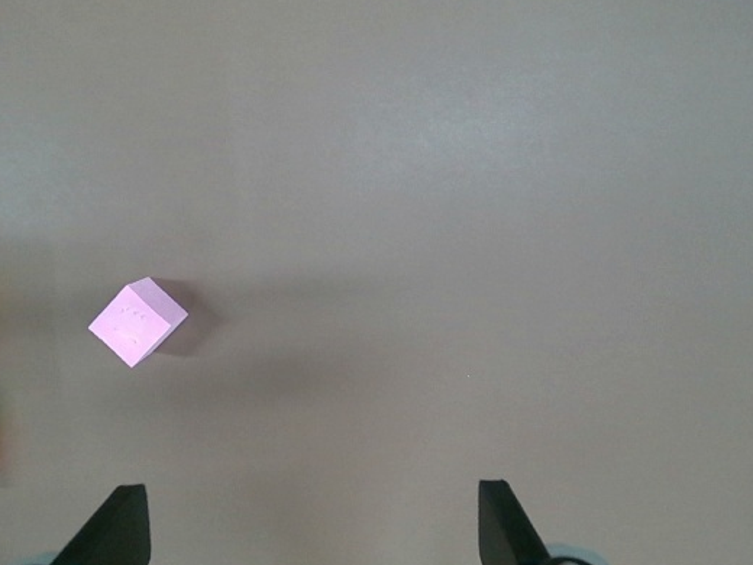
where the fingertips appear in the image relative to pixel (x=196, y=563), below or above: Above.
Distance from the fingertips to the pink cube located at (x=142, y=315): 44.2 centimetres.
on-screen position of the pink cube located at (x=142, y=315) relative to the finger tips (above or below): Above.
